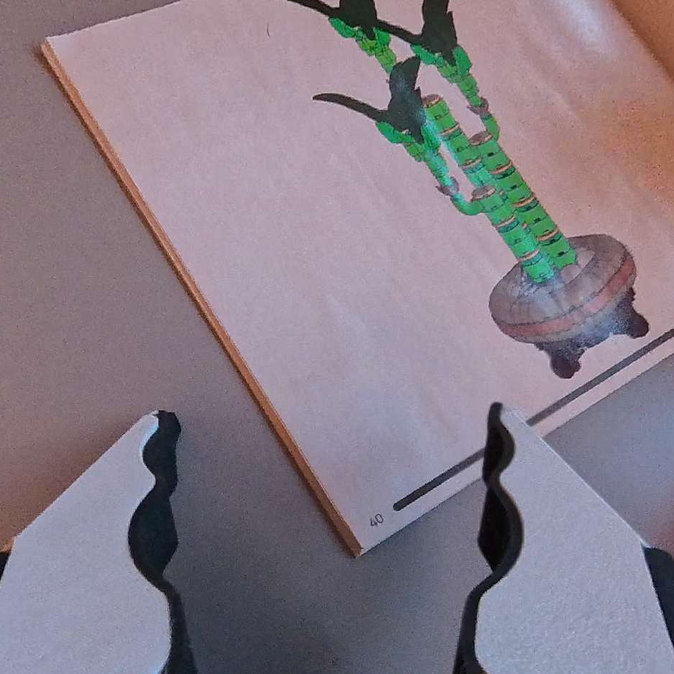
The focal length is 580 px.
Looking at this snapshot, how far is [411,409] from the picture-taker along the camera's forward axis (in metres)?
0.165

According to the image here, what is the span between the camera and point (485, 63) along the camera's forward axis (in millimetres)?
228

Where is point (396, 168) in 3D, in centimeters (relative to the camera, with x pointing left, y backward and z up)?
(-1.9, -20.2, 4.9)

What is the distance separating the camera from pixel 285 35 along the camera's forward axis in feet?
0.711

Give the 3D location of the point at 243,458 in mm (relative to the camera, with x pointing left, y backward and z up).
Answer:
(25, -151, -34)

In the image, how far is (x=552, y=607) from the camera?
7.3cm

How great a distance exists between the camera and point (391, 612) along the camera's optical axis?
5.49 inches

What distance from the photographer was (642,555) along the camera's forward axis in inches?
3.26

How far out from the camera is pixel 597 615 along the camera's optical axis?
0.236 ft

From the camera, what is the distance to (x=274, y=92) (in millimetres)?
206

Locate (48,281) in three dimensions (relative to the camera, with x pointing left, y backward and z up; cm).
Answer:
(7.8, -16.3, 1.2)

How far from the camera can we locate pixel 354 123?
206 mm
